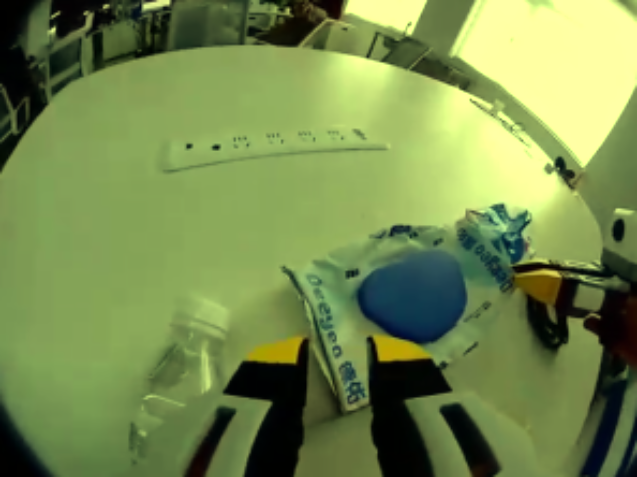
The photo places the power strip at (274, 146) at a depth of 27 cm.
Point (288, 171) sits 25 cm from the camera.
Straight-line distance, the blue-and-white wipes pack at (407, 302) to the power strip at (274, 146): 22 cm.
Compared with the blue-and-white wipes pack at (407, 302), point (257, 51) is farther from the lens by 35 cm.
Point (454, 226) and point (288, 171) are 19 cm apart.
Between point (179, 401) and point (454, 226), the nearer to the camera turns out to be point (179, 401).
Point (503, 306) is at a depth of 18 cm.
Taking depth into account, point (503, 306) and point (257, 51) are 78 cm apart.
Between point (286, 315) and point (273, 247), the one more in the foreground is point (286, 315).
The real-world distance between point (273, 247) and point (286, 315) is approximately 6 cm.
